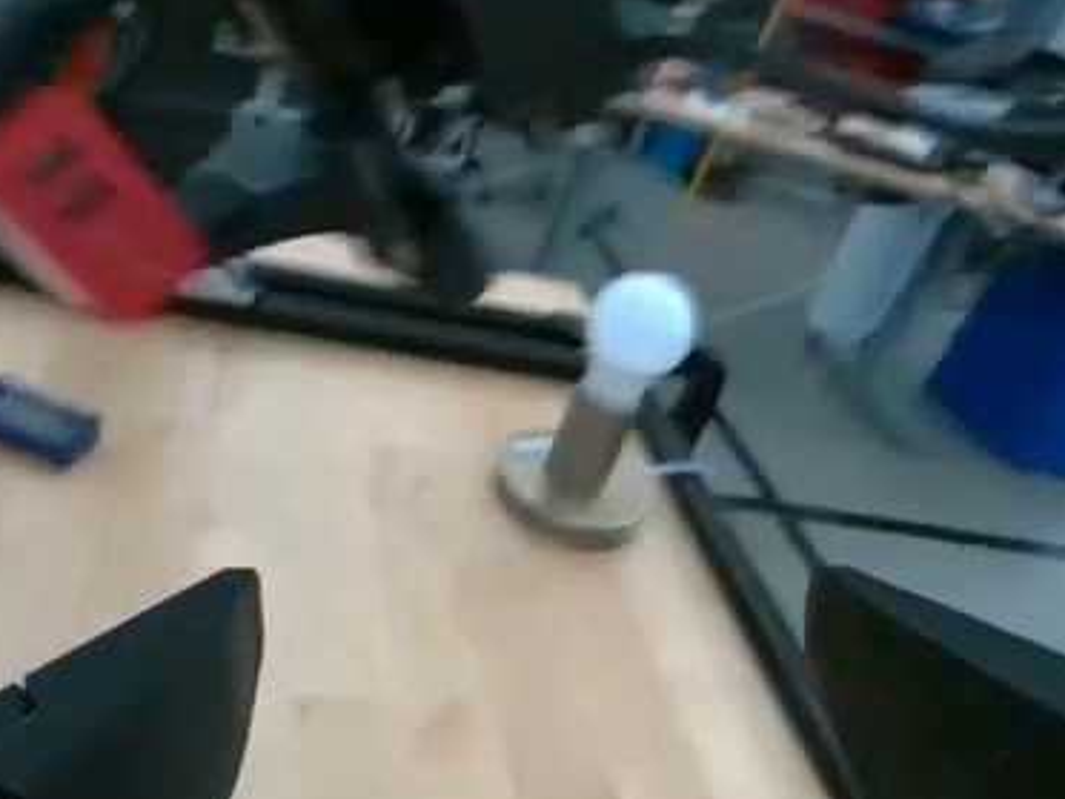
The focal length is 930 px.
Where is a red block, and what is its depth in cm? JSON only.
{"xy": [73, 201], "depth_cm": 19.5}
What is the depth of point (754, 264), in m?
3.924
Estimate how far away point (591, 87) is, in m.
0.200
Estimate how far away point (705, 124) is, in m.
2.212
